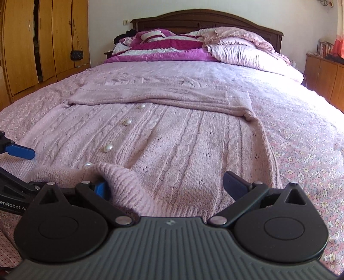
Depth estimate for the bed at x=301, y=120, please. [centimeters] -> 32.5 cm
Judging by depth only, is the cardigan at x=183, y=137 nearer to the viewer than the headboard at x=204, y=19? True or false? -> true
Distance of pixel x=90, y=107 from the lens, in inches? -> 13.4 in
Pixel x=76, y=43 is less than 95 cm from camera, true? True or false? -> false
